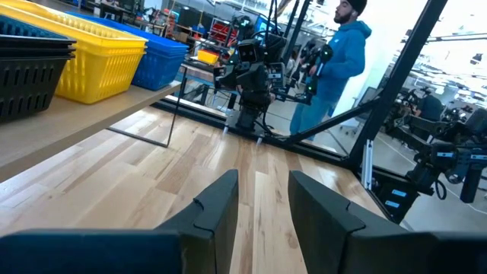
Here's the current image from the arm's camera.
Question: Please give the horizontal and the vertical move that line up the jaws with the blue basket at (160, 64).
Options: left: 136 mm, up: 36 mm | right: 136 mm, down: 36 mm | right: 136 mm, up: 36 mm | left: 136 mm, down: 36 mm
Answer: left: 136 mm, up: 36 mm

Question: how much further does the gripper need to advance to be level with the blue basket at (160, 64)
Options: 278 mm | 131 mm
Answer: 278 mm

Question: Gripper tips nearest to the black basket at (29, 73) or the yellow basket at (97, 76)?
Options: the yellow basket | the black basket
Answer: the black basket

